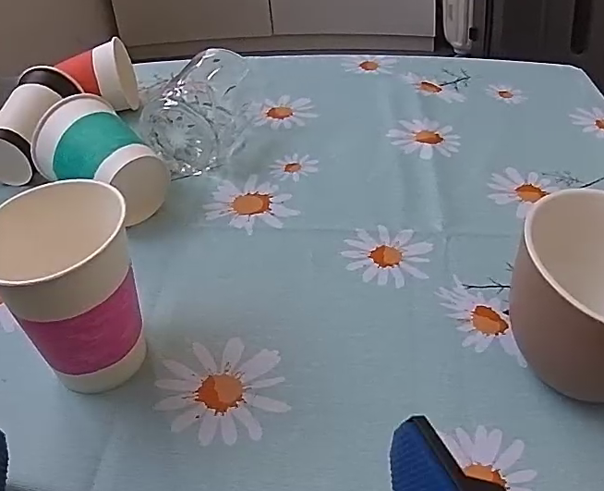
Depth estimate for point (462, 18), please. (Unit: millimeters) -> 1444 mm
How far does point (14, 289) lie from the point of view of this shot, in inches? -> 8.3 in
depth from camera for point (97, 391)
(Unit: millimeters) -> 273 mm
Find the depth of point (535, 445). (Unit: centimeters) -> 24.2 cm
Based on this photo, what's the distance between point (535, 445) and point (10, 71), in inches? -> 53.3 in
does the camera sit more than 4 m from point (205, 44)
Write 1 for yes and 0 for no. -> 0
